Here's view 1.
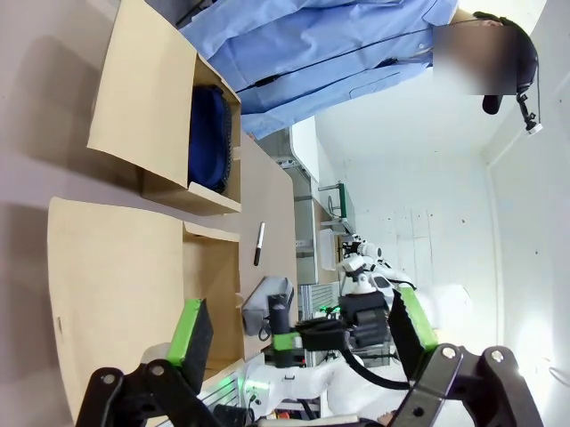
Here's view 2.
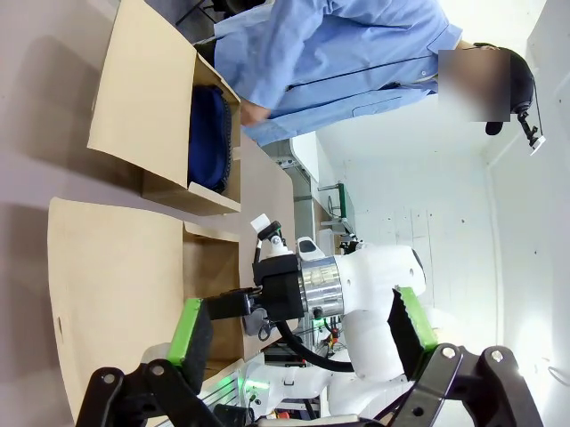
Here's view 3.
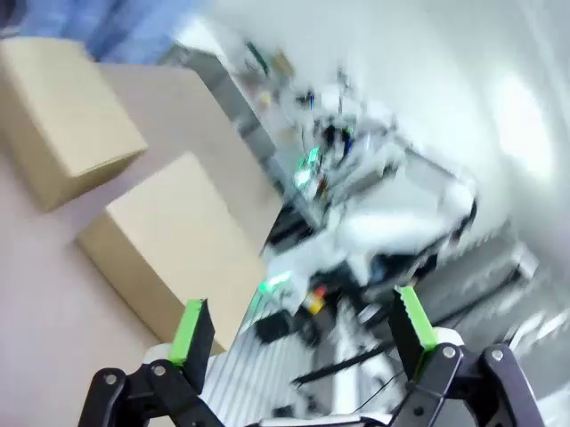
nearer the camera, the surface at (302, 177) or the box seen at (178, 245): The box seen at (178, 245)
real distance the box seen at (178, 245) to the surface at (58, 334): 0.2 m
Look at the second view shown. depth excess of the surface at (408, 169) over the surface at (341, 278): 3.4 m
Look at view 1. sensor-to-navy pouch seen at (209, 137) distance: 0.6 m
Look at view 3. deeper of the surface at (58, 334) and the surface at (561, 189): The surface at (561, 189)
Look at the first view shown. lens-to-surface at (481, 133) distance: 3.2 m
